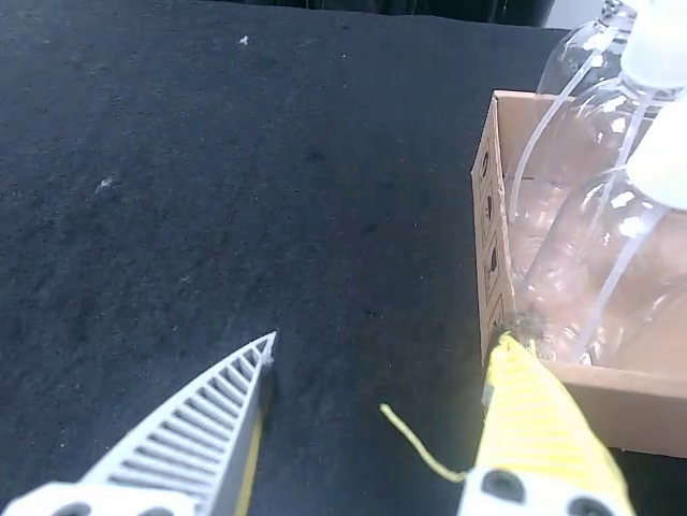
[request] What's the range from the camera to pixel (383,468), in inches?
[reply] Somewhere near 6.9 inches.
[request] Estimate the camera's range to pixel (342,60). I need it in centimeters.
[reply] 32.7 centimeters, roughly.
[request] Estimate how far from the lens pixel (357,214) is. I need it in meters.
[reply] About 0.244 meters.
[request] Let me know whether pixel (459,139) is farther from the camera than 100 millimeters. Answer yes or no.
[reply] yes
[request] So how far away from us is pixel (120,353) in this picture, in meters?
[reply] Roughly 0.200 meters from the viewpoint.
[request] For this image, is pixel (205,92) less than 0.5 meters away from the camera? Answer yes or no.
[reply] yes
